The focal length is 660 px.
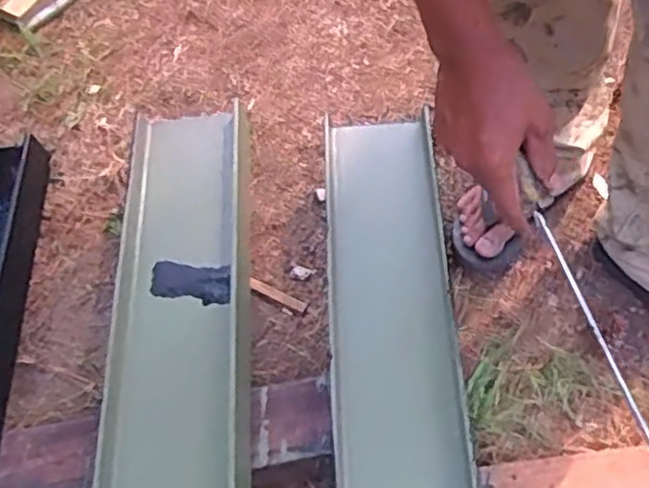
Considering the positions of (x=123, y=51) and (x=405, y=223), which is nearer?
(x=405, y=223)

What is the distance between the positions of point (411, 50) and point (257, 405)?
2.069 ft

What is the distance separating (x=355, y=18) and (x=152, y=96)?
0.383m

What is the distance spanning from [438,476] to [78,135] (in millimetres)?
769

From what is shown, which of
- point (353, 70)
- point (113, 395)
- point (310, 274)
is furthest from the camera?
point (353, 70)

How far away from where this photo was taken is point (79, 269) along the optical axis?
1.026 m

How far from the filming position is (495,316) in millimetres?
904

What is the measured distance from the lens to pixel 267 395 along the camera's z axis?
0.862 metres

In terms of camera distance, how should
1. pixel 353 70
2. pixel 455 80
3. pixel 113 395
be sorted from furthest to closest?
pixel 353 70 → pixel 113 395 → pixel 455 80

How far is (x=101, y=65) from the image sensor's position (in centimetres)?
119.0

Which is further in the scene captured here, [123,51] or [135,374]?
[123,51]

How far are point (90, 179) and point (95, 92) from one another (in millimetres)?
177

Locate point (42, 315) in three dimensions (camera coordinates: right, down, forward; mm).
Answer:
(-387, 89, 1001)

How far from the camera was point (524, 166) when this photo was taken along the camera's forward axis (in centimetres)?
52.5

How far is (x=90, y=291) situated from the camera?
1008mm

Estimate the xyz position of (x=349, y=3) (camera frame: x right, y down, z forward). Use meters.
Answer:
(0.048, -0.451, 1.183)

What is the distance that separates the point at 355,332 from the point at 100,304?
403 mm

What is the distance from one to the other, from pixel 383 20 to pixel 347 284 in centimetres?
56.5

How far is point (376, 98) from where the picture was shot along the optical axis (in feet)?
3.566

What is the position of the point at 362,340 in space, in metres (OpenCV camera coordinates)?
(0.047, 0.105, 0.797)

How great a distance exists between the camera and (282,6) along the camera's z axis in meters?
1.194

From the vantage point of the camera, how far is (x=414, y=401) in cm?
78.3

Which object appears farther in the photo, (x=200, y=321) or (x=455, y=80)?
(x=200, y=321)
